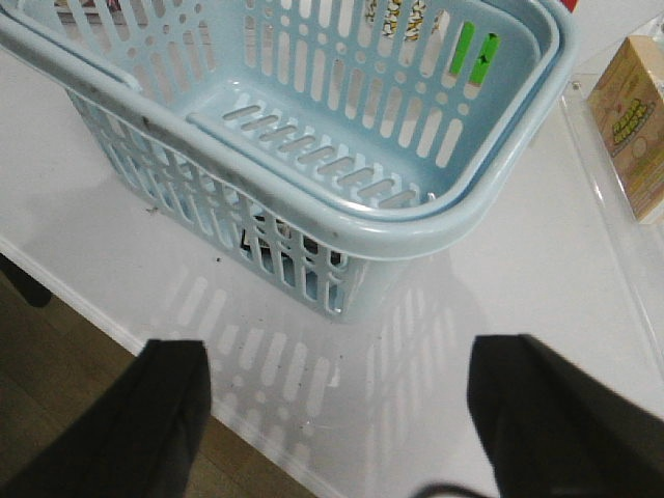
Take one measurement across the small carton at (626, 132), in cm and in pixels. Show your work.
Physical size ≈ 14.4 cm
Edges: (626, 39), (626, 195)
Apparent size = 195 - 39 = 156 px
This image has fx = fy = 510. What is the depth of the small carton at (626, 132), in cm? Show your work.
Distance from the camera = focal length × physical size / apparent size = 510 × 14.4 / 156 = 47.1 cm
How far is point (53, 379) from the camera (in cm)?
113.7
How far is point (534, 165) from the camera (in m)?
0.495
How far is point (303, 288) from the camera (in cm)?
36.5
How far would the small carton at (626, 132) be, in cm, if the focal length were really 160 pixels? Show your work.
Distance from the camera = focal length × physical size / apparent size = 160 × 14.4 / 156 = 14.8 cm
